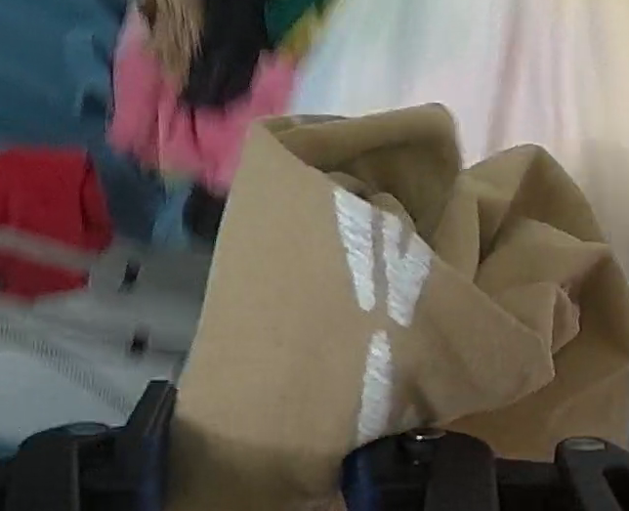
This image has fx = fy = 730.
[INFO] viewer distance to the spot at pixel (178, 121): 122.8 centimeters.
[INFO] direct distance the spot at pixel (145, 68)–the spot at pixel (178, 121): 13.8 centimeters.
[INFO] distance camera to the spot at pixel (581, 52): 35.4 centimeters.
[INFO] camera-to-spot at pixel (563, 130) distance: 35.4 centimeters.
